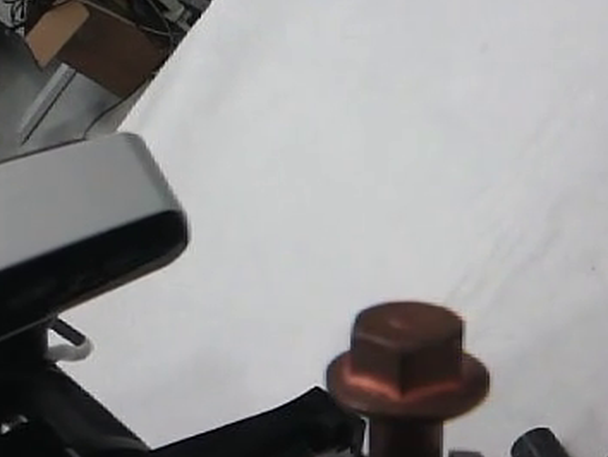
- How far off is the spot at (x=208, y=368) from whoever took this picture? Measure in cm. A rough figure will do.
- 46 centimetres
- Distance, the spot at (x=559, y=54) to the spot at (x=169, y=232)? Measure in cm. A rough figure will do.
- 28 centimetres
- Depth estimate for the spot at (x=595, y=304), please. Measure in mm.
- 316 millimetres
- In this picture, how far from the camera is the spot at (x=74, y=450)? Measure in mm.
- 164 millimetres
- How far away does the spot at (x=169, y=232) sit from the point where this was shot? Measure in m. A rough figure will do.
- 0.17 metres
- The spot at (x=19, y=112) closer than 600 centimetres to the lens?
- yes
